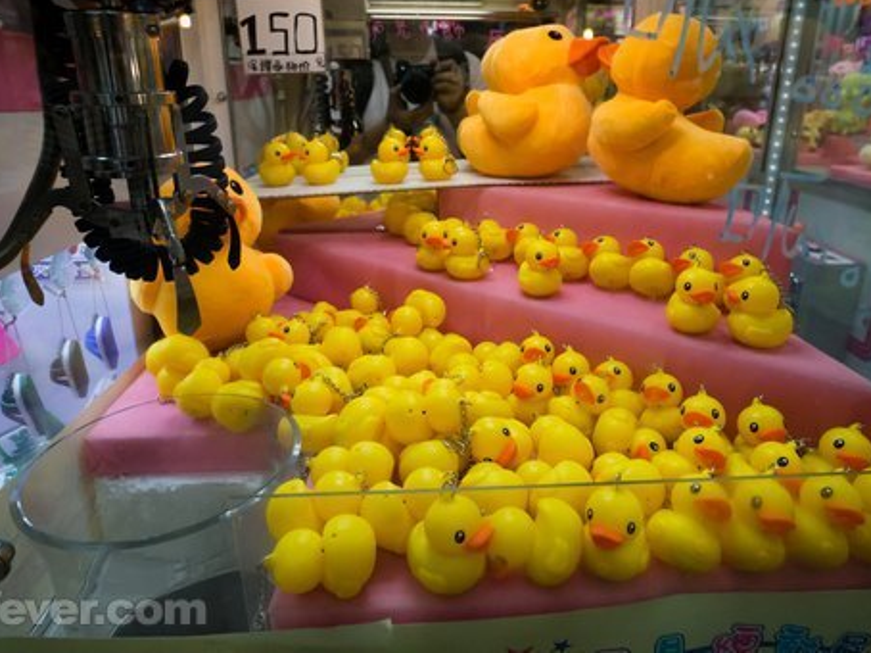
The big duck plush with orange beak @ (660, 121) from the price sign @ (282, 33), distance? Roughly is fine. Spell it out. Forty-six centimetres
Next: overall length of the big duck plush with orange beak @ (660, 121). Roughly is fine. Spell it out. Twenty-one centimetres
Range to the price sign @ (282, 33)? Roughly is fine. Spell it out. Eighty-five centimetres
